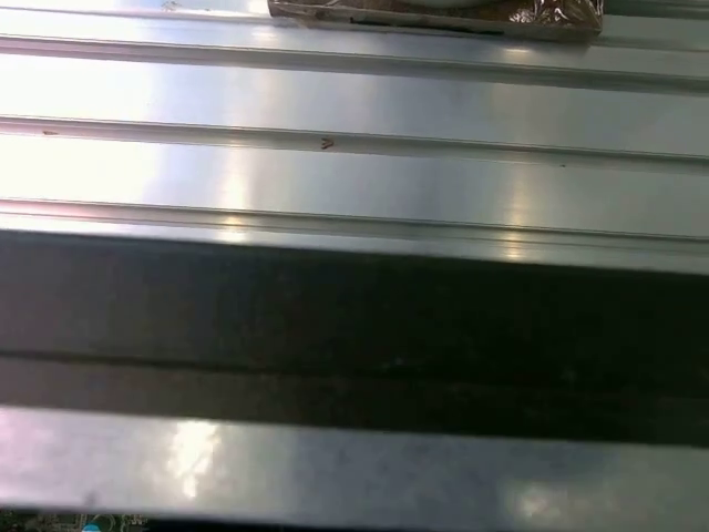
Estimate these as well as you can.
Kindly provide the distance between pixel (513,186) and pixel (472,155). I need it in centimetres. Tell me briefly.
The Euclidean distance from pixel (513,186) to pixel (472,155) measures 2.4 cm.
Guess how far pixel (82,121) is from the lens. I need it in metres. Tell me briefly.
The distance from the camera to pixel (82,121) is 0.206 m.
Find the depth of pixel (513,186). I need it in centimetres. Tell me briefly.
Along the camera's viewing axis, pixel (513,186) is 20.8 cm out.
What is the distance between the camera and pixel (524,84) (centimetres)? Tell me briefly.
Pixel (524,84) has a depth from the camera of 21.4 cm.
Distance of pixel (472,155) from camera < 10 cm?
no
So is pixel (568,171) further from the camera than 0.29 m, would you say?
no
